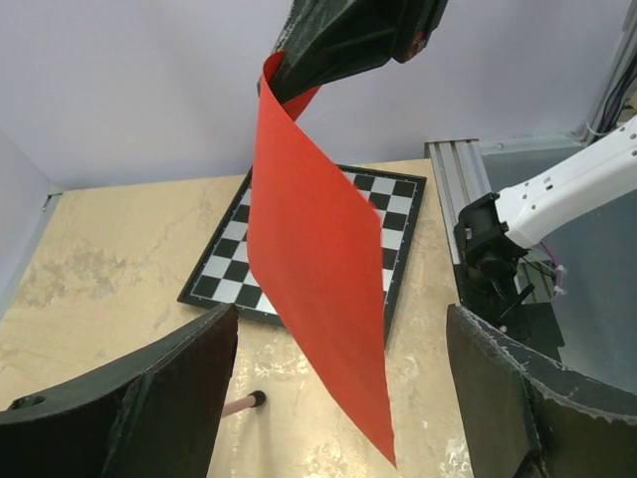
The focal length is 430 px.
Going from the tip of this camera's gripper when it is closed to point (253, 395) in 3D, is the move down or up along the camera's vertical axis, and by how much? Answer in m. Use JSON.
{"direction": "down", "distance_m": 0.171}

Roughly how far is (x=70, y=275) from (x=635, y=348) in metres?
0.85

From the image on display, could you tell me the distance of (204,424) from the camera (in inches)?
4.69

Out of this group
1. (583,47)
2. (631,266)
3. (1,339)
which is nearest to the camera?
(631,266)

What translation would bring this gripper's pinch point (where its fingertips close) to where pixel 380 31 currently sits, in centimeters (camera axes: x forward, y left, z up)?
(8.1, -2.6, 13.8)

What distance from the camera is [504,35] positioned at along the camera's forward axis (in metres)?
0.61

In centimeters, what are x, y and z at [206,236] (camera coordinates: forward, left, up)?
(74.7, 18.7, 0.4)

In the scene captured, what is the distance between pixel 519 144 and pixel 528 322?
357 mm

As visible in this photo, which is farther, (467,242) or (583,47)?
(583,47)

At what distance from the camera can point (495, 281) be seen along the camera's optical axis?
0.54 metres

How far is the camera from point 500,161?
74.3 centimetres

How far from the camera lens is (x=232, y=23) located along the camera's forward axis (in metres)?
0.62

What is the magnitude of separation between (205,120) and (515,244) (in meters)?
0.55

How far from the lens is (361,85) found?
2.275ft

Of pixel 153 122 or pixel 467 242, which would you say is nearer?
pixel 467 242

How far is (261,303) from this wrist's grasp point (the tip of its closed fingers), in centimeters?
49.3

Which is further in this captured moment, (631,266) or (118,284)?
(118,284)

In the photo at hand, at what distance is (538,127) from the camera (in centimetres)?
74.8

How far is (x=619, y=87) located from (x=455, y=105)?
26.1 centimetres

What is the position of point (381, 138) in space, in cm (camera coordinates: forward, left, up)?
(78.0, -11.8, 18.4)

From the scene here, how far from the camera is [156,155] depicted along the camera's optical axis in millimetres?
827

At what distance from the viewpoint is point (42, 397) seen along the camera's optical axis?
80mm

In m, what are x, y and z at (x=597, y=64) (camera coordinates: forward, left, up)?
(0.642, -0.449, 0.282)

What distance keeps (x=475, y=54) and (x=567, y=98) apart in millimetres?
198

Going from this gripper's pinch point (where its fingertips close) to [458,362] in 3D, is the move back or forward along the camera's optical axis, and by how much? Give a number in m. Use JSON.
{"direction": "back", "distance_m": 0.022}

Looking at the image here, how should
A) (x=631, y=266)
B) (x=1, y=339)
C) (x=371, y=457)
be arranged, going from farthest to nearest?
(x=1, y=339)
(x=631, y=266)
(x=371, y=457)

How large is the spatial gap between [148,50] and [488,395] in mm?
711
